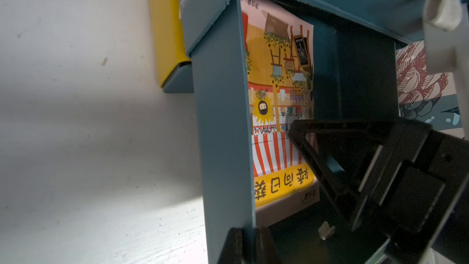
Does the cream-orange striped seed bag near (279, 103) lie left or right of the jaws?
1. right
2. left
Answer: 1
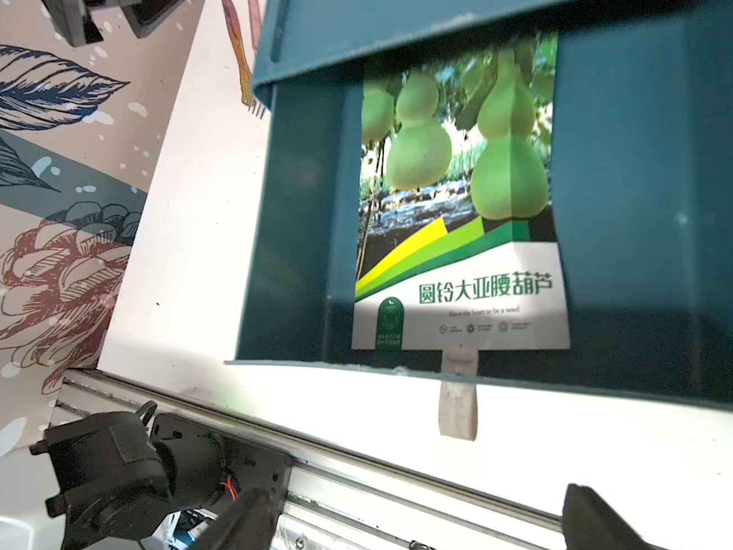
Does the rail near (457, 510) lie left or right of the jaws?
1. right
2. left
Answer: 1
